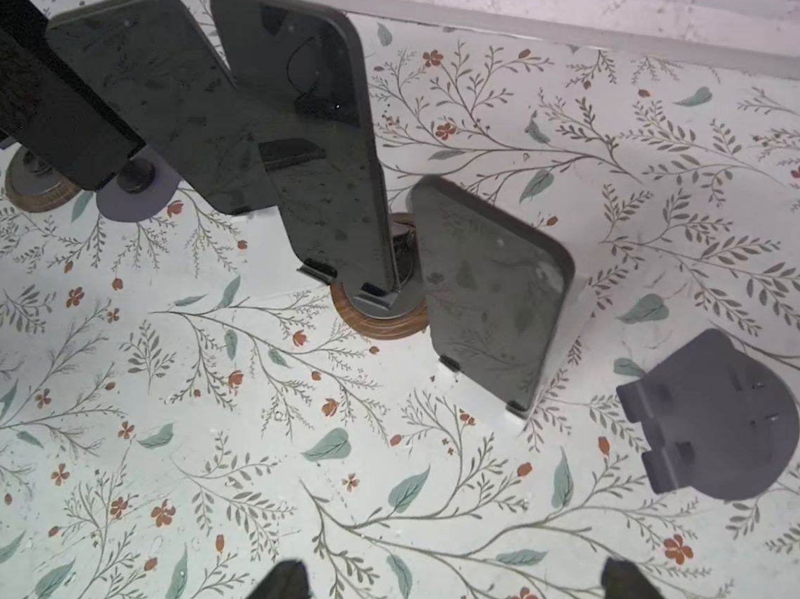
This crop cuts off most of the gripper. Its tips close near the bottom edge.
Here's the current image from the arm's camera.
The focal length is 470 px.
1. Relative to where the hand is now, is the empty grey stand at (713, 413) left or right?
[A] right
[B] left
[A] right
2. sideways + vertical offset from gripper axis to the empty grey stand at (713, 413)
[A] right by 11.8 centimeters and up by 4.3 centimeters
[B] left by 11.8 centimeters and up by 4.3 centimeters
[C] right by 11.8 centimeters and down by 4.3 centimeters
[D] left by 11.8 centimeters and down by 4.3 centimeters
[C] right by 11.8 centimeters and down by 4.3 centimeters
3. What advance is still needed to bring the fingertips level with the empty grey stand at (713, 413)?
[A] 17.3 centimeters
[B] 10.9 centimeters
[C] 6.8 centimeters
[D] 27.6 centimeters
[B] 10.9 centimeters
